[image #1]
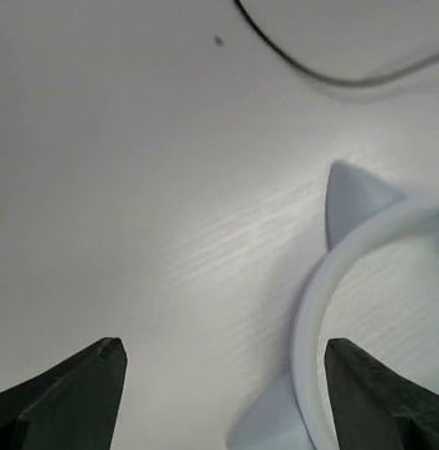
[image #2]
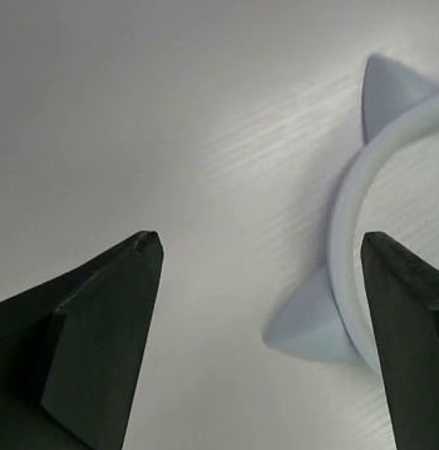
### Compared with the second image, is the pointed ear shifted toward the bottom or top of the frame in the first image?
bottom

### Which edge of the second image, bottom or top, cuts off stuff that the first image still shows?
top

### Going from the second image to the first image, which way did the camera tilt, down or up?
up

